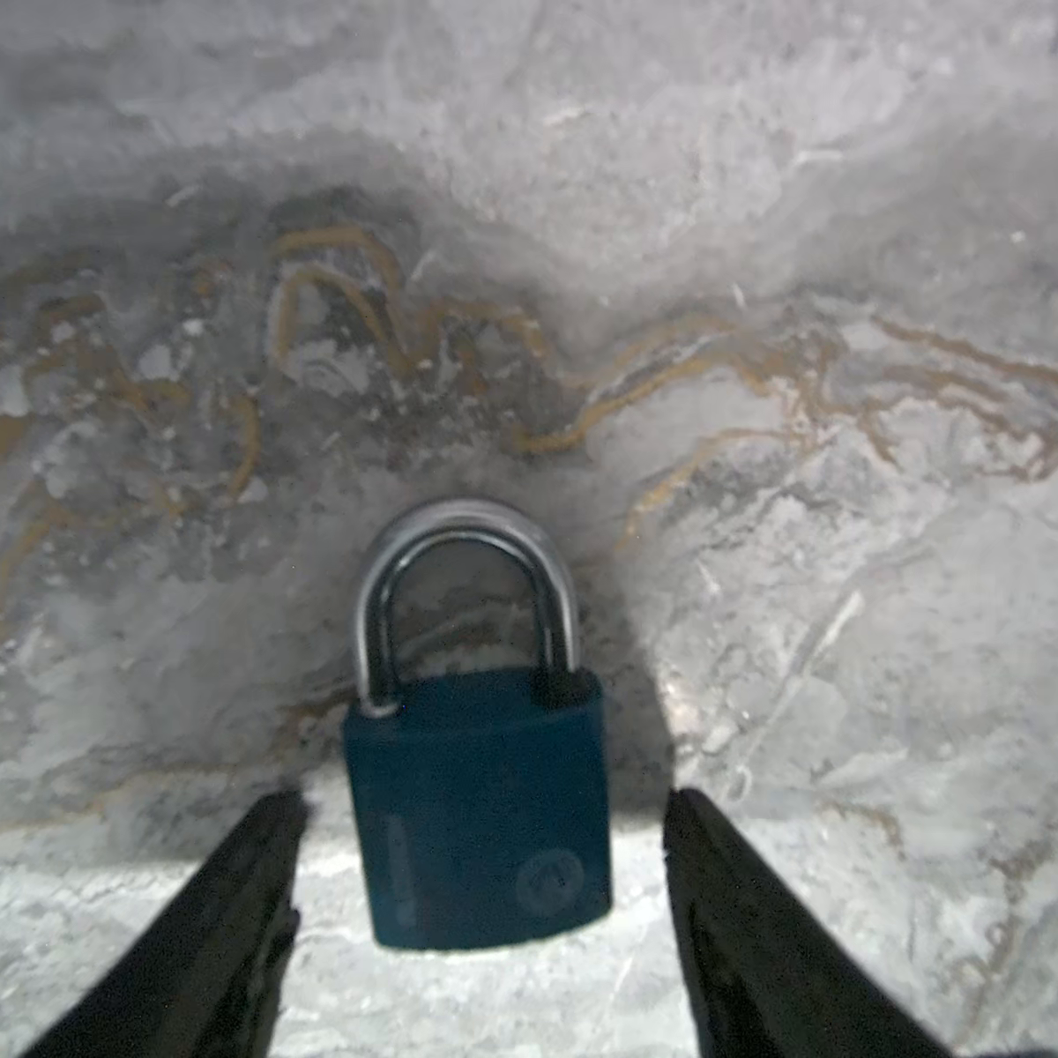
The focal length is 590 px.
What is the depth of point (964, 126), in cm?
7.9
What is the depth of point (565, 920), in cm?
8.7
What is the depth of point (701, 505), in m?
0.088
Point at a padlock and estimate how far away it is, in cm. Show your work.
Position in the image: (474, 751)
Edges: (463, 498), (484, 947)
Size in the image = sqrt((484 - 463)^2 + (947 - 498)^2) = 449 px
Actual size: about 6.2 cm
Depth = focal length * actual size / size in the image = 590 * 6.2 / 449 = 8.1 cm
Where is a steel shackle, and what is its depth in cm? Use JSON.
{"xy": [474, 519], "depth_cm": 8.5}
